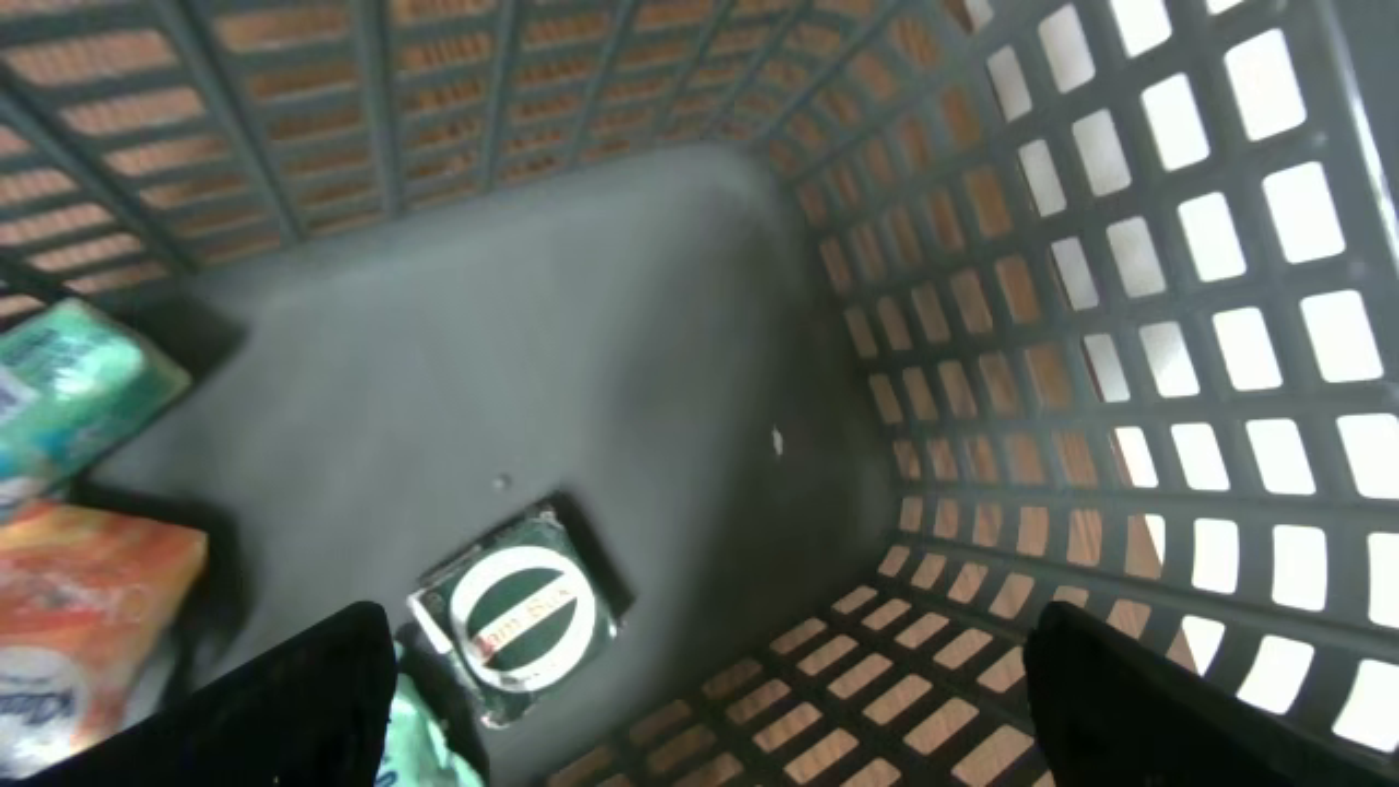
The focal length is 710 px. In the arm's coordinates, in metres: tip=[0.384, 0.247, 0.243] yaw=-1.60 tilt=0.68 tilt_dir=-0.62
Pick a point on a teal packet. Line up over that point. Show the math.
Teal packet: pixel (90, 381)
Where the gripper would land: (480, 519)
Gap right in the picture ≈ -0.120 m
Gap up in the picture ≈ 0.047 m
Picture right, in the arm's axes = (cos(yaw), sin(yaw)) = (cos(-1.60), sin(-1.60)) = (-0.029, -1.000)
Picture up, in the arm's axes = (-sin(yaw), cos(yaw)) = (1.000, -0.029)
Move = gap right * picture right + gap up * picture up = -0.120 * (-0.029, -1.000) + 0.047 * (1.000, -0.029) = (0.050, 0.119) m
New position = tip + move = (0.384, 0.247) + (0.050, 0.119) = (0.434, 0.366) m
Length of the move = sqrt(0.050^2 + 0.119^2) = 0.129 m
Already lined up (within 0.02 m)? 0.129 >= 0.02, so no
